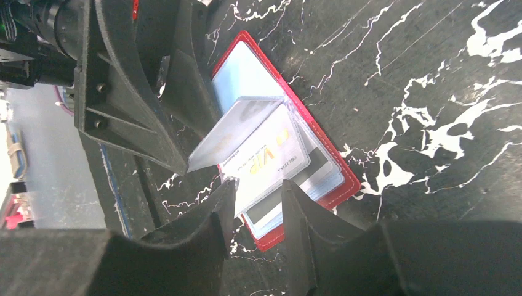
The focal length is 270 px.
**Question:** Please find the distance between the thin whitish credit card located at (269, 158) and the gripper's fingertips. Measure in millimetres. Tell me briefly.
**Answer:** Looks like 44 mm.

